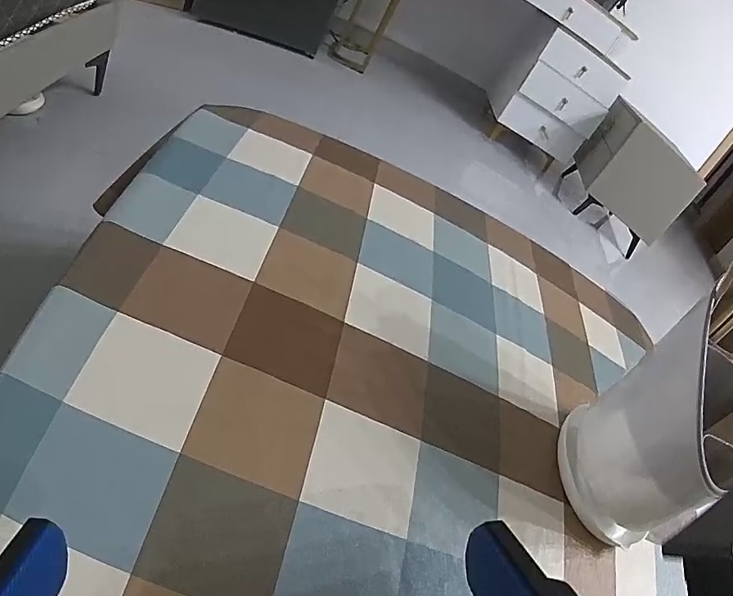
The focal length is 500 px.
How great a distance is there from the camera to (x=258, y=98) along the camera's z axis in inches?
51.09

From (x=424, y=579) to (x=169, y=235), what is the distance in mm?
258

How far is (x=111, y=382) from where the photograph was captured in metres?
0.225

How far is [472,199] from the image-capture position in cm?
144.3

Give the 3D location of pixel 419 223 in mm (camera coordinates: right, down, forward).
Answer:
(49, -69, 461)

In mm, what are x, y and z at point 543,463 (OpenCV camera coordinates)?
(131, 111, 334)

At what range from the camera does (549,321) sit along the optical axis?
462 millimetres

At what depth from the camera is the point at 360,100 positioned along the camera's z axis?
1588 millimetres

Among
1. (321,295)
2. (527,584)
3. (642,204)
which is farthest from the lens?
(642,204)

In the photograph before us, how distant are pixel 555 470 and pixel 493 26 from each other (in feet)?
7.176

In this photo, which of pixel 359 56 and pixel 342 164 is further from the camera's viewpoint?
pixel 359 56

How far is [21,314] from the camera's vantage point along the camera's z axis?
0.577 meters

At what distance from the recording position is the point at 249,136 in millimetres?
435

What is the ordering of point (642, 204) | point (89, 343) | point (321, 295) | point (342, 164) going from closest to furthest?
1. point (89, 343)
2. point (321, 295)
3. point (342, 164)
4. point (642, 204)

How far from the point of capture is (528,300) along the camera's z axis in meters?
0.467

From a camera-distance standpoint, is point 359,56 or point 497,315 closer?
point 497,315

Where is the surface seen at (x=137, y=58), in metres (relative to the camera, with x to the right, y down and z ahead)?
(-0.595, -0.710, 1.216)

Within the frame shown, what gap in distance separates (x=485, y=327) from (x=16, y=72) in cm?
80.8

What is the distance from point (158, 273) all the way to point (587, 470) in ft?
1.002

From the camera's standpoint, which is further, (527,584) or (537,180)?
(537,180)

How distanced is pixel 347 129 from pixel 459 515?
126.4cm

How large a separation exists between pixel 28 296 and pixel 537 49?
183.2 centimetres

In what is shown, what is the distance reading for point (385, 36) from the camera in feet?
6.854
